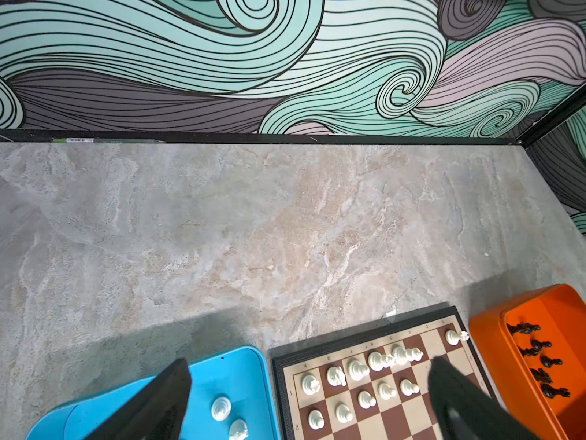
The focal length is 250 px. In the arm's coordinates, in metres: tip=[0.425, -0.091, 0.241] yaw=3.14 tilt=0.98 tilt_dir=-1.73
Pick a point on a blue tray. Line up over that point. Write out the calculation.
Blue tray: at (232, 373)
Where the gripper would land: (267, 371)
Gap right in the image ≈ -0.035 m
Gap up in the image ≈ -0.002 m
Image right, in the arm's axes = (cos(yaw), sin(yaw)) = (cos(3.14), sin(3.14)) = (-1.000, 0.002)
Image up, in the arm's axes = (-sin(yaw), cos(yaw)) = (-0.002, -1.000)
Move = gap right × image right + gap up × image up = -0.035 × (-1.000, 0.002) + (-0.002) × (-0.002, -1.000) = (0.035, 0.002) m
Target = tip + move = (0.425, -0.091) + (0.035, 0.002) = (0.460, -0.089) m
Length of the move = √(0.035² + 0.002²) = 0.035 m
Lined up before moving (within 0.02 m)? 0.035 ≥ 0.02, so no
